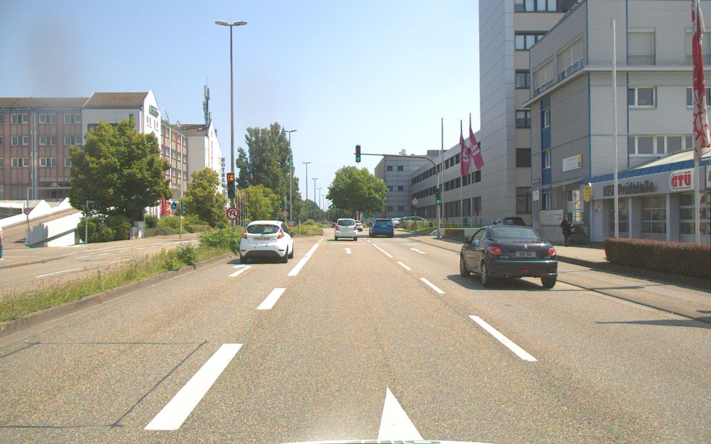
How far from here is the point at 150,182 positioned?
53766mm

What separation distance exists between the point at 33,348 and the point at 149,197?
4989 cm

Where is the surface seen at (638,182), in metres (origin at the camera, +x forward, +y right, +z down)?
(29.20, 13.55, -1.65)

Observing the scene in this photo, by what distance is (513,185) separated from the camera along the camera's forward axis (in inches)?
2067

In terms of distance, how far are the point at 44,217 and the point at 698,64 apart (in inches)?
2745

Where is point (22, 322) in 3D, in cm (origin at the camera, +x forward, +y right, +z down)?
(819, -464, 137)

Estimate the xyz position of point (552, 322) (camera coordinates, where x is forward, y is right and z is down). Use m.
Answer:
(8.91, 2.85, 1.48)

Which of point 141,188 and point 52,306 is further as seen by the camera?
point 141,188

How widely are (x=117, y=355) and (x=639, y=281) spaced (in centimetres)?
1197

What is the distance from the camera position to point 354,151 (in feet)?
139

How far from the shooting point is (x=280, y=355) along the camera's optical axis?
22.2 ft

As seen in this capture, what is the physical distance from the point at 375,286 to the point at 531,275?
342cm

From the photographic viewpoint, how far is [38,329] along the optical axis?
8.24 meters

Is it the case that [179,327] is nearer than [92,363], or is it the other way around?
[92,363]

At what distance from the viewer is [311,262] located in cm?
2069

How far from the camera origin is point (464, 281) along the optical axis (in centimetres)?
1483

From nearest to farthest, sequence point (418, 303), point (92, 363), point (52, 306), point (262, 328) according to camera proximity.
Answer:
point (92, 363), point (262, 328), point (52, 306), point (418, 303)

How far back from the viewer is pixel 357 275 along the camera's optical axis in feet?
53.3

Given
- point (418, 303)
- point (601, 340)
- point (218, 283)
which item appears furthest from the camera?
point (218, 283)

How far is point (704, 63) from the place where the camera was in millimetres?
13711

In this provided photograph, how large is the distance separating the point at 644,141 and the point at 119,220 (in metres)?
42.7

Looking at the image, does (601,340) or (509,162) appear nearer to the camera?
(601,340)

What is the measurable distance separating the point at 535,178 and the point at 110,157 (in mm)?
36180
